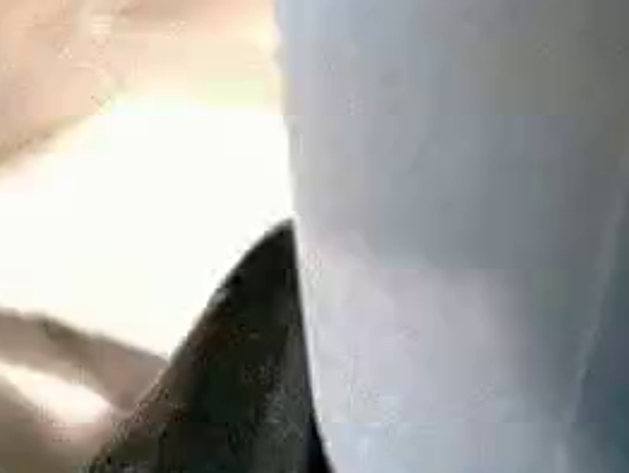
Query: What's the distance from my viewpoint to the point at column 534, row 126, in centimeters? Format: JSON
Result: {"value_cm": 4.7}
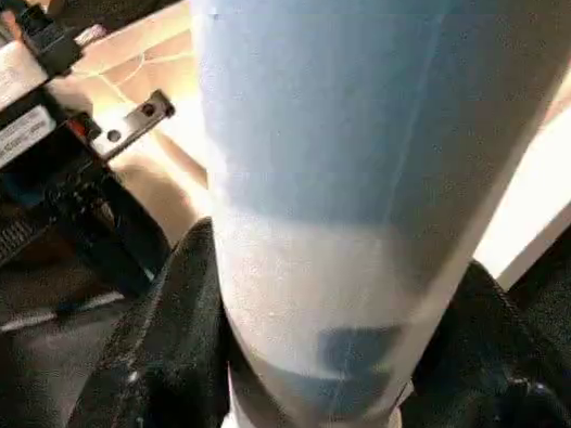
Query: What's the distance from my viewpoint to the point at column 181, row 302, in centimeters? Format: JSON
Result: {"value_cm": 7.2}
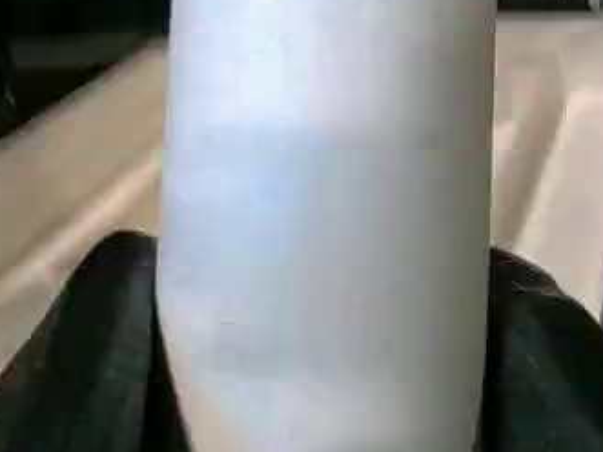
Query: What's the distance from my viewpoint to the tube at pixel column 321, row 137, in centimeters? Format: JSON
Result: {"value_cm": 7.4}
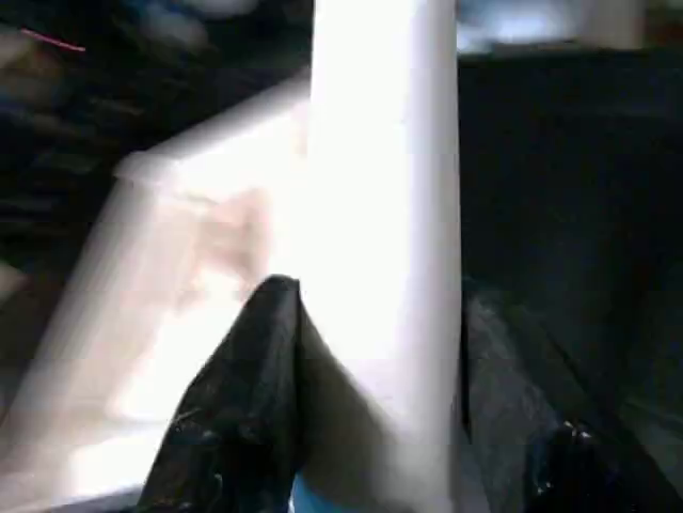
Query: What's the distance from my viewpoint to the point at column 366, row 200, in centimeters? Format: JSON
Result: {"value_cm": 9.0}
